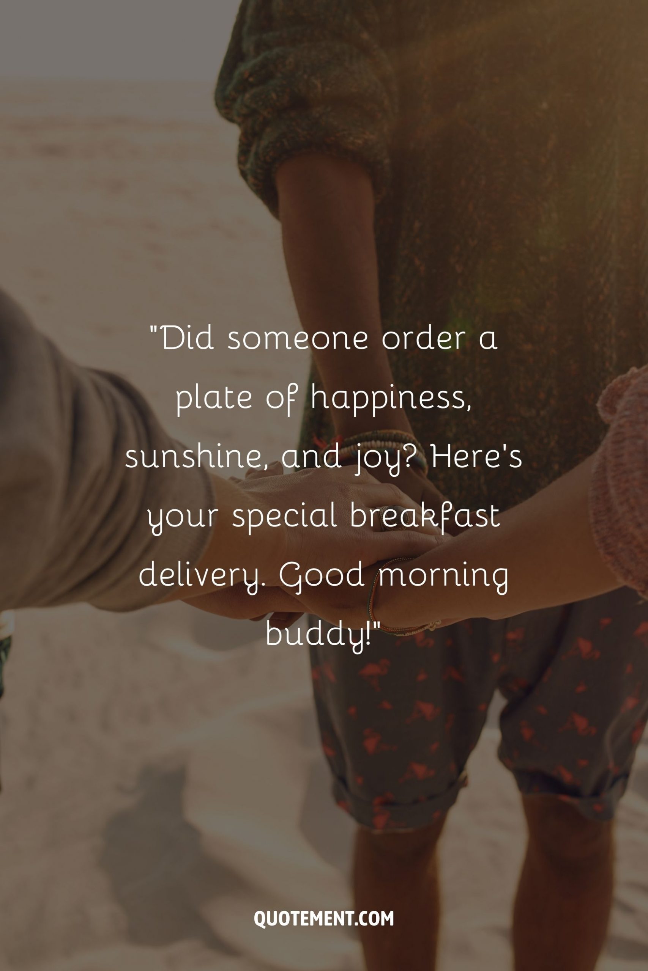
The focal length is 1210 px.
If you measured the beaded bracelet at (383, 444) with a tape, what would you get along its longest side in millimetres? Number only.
64
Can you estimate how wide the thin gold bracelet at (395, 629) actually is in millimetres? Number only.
56
